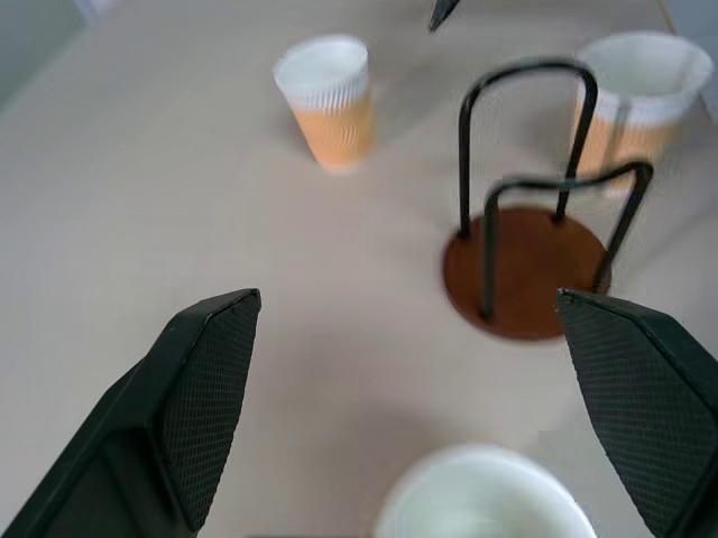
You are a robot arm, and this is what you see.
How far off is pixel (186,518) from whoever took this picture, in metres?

0.066 meters

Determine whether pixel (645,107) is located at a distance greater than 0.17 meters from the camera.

yes

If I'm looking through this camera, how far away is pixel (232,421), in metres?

0.085 meters

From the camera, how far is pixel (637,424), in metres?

0.074 meters

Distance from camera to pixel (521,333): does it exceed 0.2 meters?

yes

